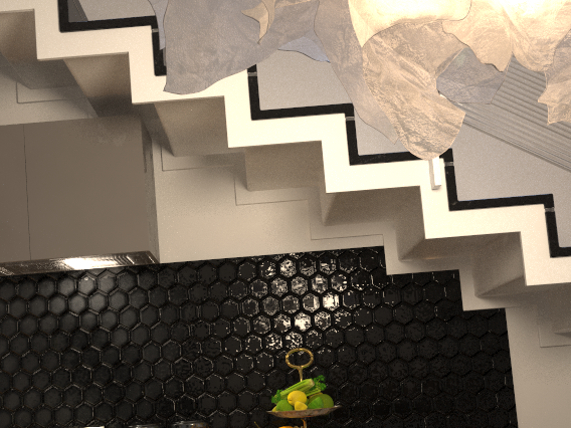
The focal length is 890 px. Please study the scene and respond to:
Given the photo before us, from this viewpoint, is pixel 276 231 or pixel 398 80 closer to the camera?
pixel 398 80

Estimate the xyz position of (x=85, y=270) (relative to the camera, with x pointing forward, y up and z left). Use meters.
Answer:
(3.62, -0.23, 0.82)

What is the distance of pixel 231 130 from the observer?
112 inches

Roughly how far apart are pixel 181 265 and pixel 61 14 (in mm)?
1165

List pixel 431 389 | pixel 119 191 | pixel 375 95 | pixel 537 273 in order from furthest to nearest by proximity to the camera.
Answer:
pixel 431 389
pixel 119 191
pixel 537 273
pixel 375 95

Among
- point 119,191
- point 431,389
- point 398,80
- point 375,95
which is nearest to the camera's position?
point 375,95

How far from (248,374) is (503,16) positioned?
249cm

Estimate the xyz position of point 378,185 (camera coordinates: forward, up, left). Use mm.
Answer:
(2812, 87, -289)

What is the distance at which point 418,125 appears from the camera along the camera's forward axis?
1.20 m

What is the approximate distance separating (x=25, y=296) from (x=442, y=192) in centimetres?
178

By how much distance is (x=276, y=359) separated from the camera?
3565mm

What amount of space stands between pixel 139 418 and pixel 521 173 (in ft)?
6.11

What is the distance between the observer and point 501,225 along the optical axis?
280 centimetres

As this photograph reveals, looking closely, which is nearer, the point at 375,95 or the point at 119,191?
the point at 375,95

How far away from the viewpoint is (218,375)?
355 centimetres

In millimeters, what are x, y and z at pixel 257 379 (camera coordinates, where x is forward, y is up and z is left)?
(3545, -666, 111)

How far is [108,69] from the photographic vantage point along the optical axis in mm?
3152

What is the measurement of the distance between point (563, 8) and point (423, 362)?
8.19 ft

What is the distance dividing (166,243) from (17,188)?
65 cm

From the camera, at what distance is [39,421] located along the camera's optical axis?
3.49m

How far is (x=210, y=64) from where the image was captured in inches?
55.1

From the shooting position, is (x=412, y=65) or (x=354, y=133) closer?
(x=412, y=65)

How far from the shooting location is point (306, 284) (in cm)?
363
